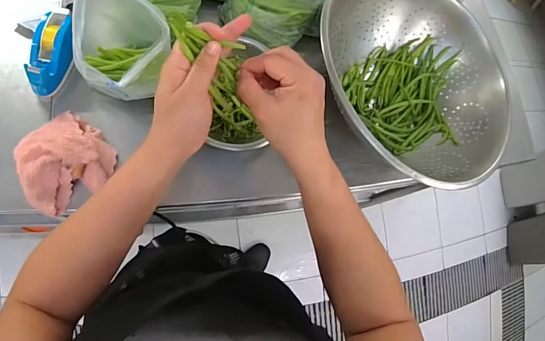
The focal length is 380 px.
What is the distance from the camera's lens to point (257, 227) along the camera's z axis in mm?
1463

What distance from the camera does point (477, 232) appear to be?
1669mm

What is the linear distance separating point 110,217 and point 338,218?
201 mm

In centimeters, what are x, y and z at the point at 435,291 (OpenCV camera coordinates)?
(77.5, 56.2, 159.3)

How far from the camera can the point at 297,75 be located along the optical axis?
0.324m

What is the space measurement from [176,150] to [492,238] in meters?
1.868

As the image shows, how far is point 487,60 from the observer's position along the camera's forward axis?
20.99 inches

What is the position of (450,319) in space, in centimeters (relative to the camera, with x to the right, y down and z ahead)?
(84.0, 68.5, 152.1)

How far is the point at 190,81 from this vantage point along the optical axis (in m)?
0.301

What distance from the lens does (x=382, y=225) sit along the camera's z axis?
5.098 feet

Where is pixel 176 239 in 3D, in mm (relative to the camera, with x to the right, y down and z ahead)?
(-133, 99, 520)

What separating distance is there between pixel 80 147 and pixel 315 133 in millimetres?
280

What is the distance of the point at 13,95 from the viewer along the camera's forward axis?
17.09 inches

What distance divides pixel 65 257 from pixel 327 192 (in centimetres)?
23.9

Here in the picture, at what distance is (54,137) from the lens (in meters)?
0.412

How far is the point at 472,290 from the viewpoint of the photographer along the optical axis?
5.326 feet
